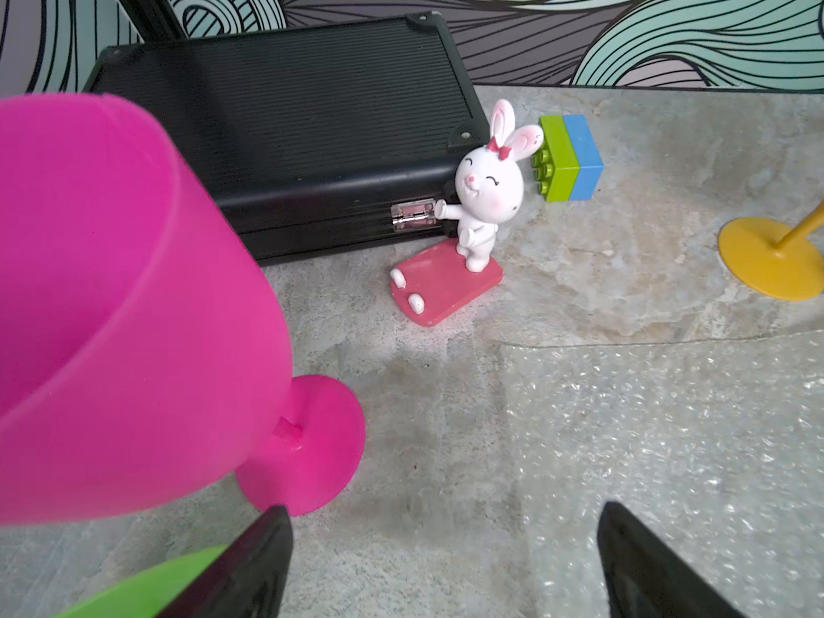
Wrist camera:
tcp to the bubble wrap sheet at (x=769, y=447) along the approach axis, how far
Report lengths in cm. 8.3 centimeters
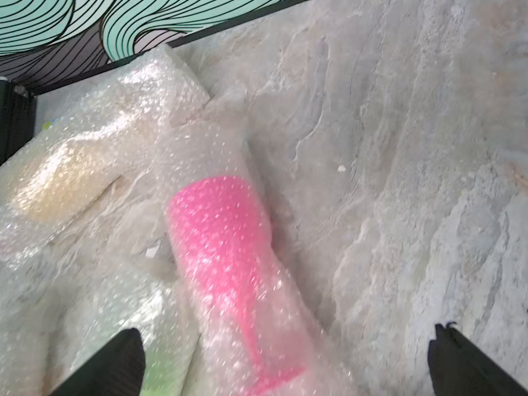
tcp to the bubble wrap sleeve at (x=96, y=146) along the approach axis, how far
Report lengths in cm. 30.3 centimeters
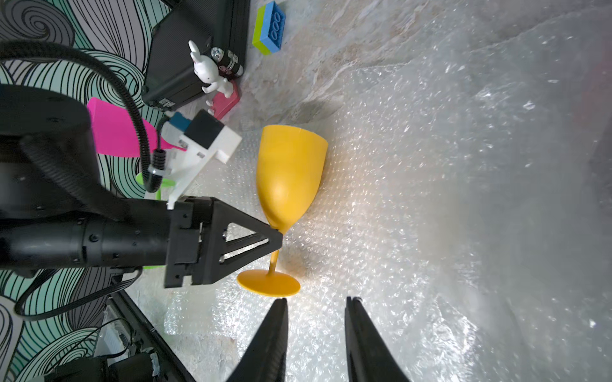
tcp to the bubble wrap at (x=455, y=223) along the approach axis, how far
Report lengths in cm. 10.3 centimeters
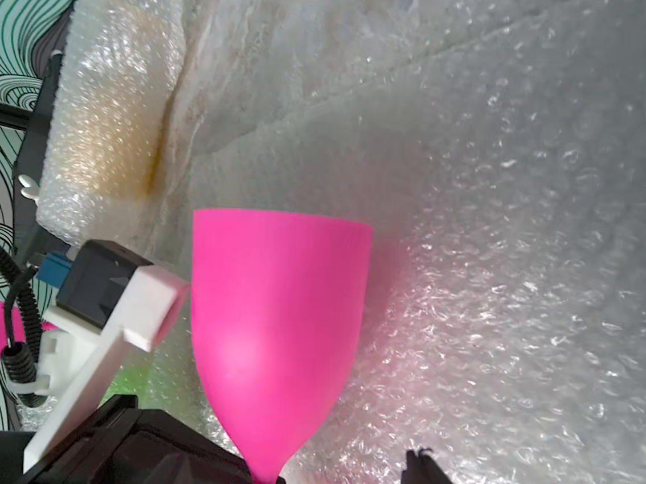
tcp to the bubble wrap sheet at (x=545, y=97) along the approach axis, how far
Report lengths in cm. 10.6 centimeters
